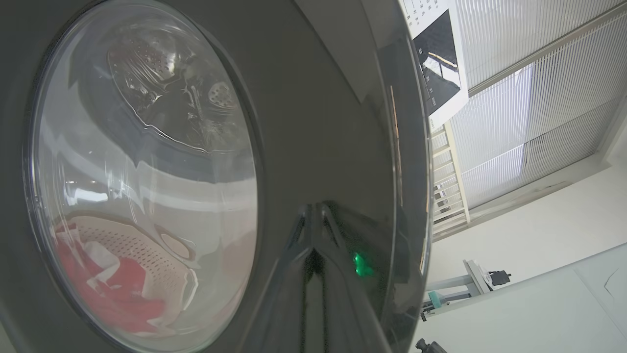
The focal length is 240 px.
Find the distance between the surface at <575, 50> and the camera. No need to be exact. Approximately 159 cm.
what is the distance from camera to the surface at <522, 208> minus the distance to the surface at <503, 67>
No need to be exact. Approximately 110 cm.
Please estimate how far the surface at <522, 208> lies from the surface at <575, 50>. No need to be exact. Approximately 174 cm.
